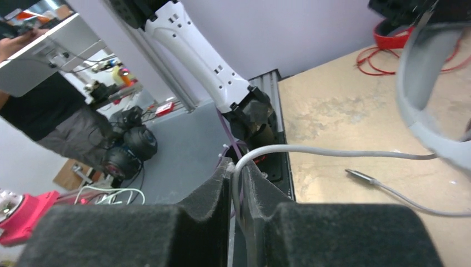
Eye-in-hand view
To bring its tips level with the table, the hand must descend 11 inches.
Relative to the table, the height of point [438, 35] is 10 inches.
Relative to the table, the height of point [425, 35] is 10 inches.
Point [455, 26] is 10 inches above the table.
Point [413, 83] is 8 inches above the table.
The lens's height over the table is 15 inches.
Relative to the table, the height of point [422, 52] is 9 inches.
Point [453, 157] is 8 inches above the table.
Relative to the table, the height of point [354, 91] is 0 inches.
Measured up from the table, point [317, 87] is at 0 inches.
